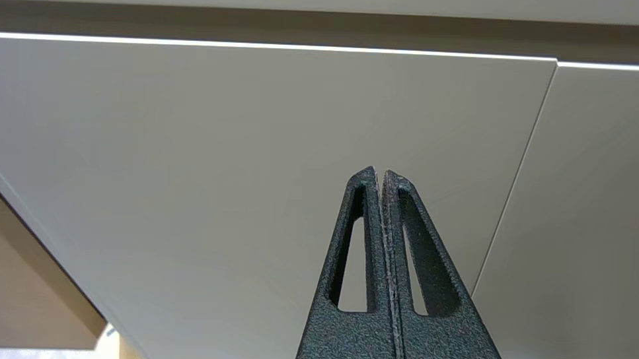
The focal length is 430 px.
### At what distance from the camera does the cabinet door at pixel (x=239, y=171) appear? Round it. Spell it out.
thirty-seven centimetres

### How far from the camera would you say the spot at pixel (x=258, y=94) is? Round it. Spell it out.
thirty-two centimetres

### Find how much deeper the spot at pixel (x=601, y=267) is than the spot at pixel (x=248, y=99) in this image. Round it. Spell it out.
ten centimetres

### How far from the camera would you say the spot at pixel (x=614, y=59) is? Round it. Spell it out.
twenty-eight centimetres

### What's nearer the camera in this picture, the spot at pixel (x=485, y=260) or the spot at pixel (x=595, y=111)?
the spot at pixel (x=595, y=111)

### Work out how far the spot at pixel (x=40, y=37) is from the camera's viewpoint. Round it. Spell it out.
thirty-two centimetres

### Say how far the spot at pixel (x=248, y=99) is from the cabinet door at pixel (x=239, y=171). Round it. Spell it out.
seven centimetres

